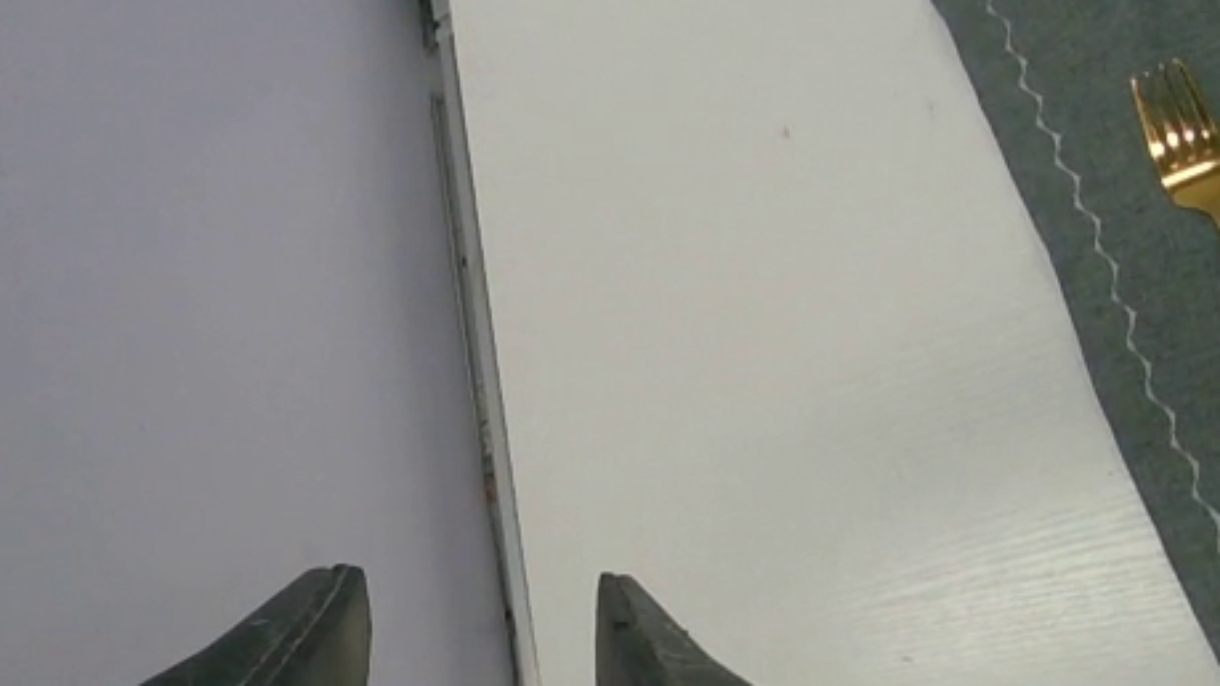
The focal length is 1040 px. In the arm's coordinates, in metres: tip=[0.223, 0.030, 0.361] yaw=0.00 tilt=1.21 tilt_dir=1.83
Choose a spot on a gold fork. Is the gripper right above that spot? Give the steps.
Gold fork: pixel (1184, 142)
Going straight down, the gripper lands at: (986, 677)
Gap right in the image ~ 0.097 m
Gap up in the image ~ 0.214 m
Image right, in the arm's axes = (cos(yaw), sin(yaw)) = (cos(0.00), sin(0.00)) = (1.000, 0.000)
Image up, in the arm's axes = (-sin(yaw), cos(yaw)) = (0.000, 1.000)
Move = gap right * image right + gap up * image up = 0.097 * (1.000, 0.000) + 0.214 * (0.000, 1.000) = (0.097, 0.214) m
New position = tip + move = (0.223, 0.030) + (0.097, 0.214) = (0.320, 0.244) m
Length of the move = sqrt(0.097**2 + 0.214**2) = 0.235 m
Lined up (within 0.02 m)? 0.235 >= 0.02, so no
